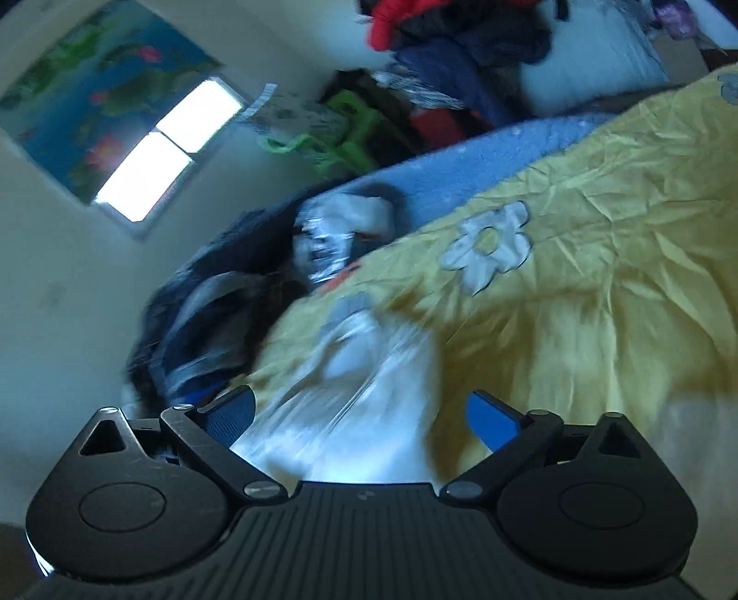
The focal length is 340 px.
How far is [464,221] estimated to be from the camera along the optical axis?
332mm

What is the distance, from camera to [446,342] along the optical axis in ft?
0.896

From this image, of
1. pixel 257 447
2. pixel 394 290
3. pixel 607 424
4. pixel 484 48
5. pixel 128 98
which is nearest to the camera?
pixel 607 424

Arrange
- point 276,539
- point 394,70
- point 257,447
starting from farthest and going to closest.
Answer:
point 394,70 > point 257,447 > point 276,539

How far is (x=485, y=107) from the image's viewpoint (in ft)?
2.911

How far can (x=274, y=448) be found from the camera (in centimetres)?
25.7

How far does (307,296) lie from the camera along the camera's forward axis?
49.9cm

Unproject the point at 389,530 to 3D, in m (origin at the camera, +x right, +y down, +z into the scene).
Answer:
(0.004, 0.035, 0.046)

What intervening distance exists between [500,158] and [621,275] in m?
0.227

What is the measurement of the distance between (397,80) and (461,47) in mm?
291

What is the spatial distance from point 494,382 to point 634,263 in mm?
133

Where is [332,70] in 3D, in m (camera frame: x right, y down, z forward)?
(-0.214, -1.632, 1.938)

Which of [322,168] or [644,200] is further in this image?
[322,168]

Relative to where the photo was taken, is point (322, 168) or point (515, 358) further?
point (322, 168)

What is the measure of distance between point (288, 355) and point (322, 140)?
144.8 centimetres

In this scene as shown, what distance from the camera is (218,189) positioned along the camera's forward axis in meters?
1.763

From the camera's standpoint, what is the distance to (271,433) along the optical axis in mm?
267

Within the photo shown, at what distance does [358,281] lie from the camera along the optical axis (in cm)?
42.1

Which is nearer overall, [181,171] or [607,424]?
[607,424]

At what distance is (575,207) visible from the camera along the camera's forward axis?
241 millimetres

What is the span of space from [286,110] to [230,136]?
0.417 meters

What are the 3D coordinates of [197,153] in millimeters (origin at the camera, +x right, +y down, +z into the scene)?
(-967, -903, 1677)

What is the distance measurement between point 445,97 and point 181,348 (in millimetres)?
1056
